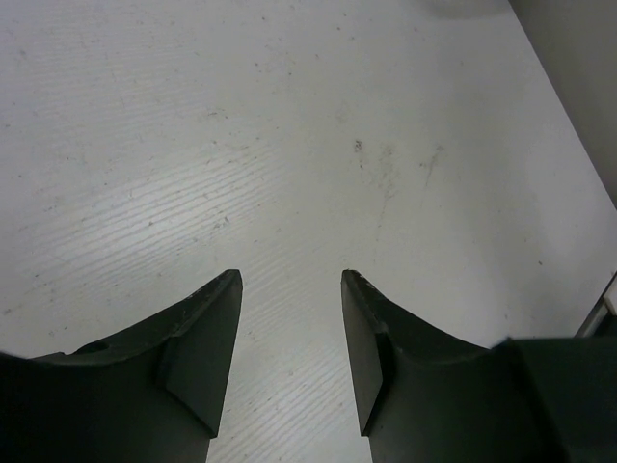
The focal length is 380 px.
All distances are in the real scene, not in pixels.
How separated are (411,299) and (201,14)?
0.26m

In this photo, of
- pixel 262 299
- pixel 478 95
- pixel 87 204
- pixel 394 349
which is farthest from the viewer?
pixel 478 95

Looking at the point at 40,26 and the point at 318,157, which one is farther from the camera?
the point at 318,157

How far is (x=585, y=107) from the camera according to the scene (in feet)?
1.73

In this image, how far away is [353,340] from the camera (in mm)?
117

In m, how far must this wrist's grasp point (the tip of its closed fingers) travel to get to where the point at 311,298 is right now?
0.10

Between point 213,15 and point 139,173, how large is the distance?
0.13 meters

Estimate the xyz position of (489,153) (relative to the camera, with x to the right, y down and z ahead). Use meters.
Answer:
(0.197, -0.087, 0.390)

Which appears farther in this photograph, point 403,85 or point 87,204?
point 403,85

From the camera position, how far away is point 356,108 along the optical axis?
12.18 inches

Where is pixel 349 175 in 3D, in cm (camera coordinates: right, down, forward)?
(3.7, -4.7, 28.9)

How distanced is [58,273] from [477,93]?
1.386 ft

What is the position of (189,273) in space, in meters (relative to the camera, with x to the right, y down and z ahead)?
(-0.063, 0.021, 0.213)

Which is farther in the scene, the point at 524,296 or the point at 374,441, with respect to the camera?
the point at 524,296

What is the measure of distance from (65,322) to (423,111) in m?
0.33

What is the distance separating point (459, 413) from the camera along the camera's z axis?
0.05 meters

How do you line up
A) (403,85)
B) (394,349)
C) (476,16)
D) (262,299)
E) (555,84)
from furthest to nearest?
1. (555,84)
2. (476,16)
3. (403,85)
4. (262,299)
5. (394,349)

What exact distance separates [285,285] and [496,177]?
0.27 m

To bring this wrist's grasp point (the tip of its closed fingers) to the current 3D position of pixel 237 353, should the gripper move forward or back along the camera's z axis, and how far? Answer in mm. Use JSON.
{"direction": "forward", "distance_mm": 66}

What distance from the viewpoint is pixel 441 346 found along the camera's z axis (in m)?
0.07

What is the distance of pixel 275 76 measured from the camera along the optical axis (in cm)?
27.6

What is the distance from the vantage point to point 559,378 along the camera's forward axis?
31mm

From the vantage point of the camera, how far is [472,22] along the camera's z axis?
0.44 metres

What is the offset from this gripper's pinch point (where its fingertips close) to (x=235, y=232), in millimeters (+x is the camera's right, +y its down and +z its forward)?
(-36, -19, 83)

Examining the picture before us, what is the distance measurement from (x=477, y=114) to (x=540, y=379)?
42.7cm

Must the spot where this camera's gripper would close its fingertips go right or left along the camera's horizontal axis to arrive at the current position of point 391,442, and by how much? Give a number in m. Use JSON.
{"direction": "right", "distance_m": 0.023}

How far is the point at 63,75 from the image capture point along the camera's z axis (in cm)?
20.4
